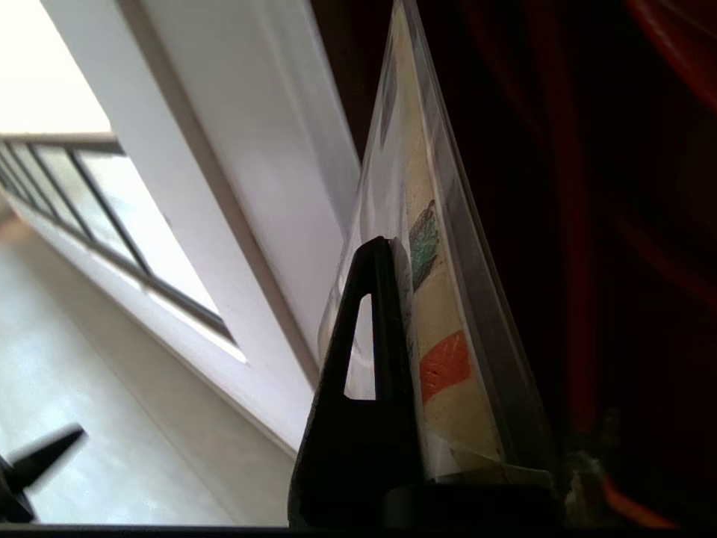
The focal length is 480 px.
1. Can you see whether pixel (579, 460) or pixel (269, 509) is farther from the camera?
pixel (269, 509)
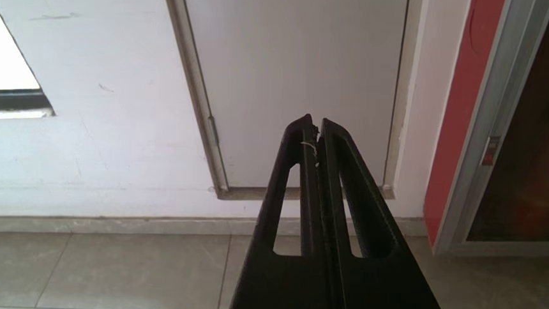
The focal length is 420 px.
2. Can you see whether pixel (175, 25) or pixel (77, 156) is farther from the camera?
pixel (77, 156)
